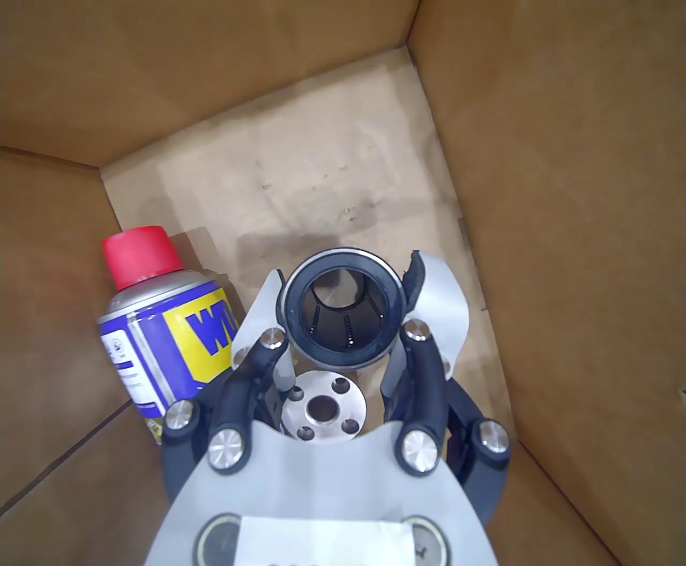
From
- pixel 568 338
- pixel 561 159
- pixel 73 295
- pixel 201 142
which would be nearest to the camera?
pixel 561 159

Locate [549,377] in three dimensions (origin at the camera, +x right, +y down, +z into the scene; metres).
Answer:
(0.111, 0.053, 0.125)

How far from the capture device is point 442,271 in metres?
0.093

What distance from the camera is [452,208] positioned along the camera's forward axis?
16.0cm

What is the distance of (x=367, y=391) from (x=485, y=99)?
0.595 feet

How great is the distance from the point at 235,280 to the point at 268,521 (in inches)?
5.65

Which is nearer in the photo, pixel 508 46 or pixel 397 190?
pixel 508 46

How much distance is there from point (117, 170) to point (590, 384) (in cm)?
28.4

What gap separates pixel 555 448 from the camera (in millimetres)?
137

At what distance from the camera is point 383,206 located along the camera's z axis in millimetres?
161

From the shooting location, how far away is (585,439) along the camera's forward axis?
0.358 feet

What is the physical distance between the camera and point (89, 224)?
0.480 ft

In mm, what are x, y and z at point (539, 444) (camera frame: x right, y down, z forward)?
(132, 110, 154)

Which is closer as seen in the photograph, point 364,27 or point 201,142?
point 364,27

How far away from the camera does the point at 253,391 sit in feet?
0.227

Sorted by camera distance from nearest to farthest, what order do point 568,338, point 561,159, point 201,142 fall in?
1. point 561,159
2. point 568,338
3. point 201,142

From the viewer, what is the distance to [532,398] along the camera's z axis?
148 mm

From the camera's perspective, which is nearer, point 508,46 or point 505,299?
point 508,46

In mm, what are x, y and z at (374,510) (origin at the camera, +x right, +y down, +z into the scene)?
(8, 47, 49)

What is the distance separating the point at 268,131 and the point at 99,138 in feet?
0.309

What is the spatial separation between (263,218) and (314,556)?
6.13 inches

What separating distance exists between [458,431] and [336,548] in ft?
0.153

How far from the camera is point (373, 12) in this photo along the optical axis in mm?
113
